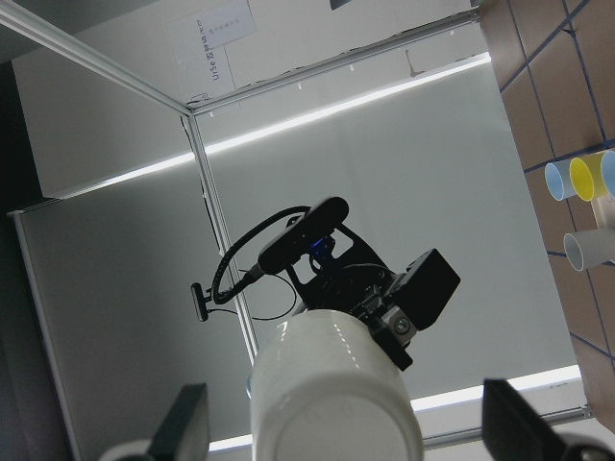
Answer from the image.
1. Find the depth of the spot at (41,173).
287 centimeters
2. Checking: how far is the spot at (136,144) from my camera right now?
274 centimeters
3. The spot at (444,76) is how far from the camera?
243 centimeters
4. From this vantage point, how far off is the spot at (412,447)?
17 centimeters
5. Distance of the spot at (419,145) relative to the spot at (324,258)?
223 centimeters
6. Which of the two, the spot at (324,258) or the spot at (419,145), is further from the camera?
The spot at (419,145)
